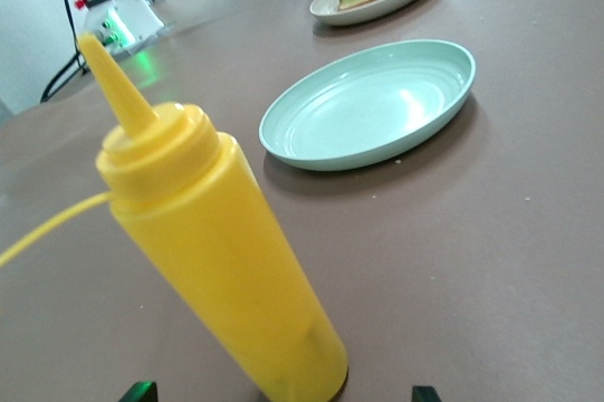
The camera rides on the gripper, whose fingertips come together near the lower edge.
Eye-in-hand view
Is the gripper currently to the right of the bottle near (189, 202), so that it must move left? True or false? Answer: True.
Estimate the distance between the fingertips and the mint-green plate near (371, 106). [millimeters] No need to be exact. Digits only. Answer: 310
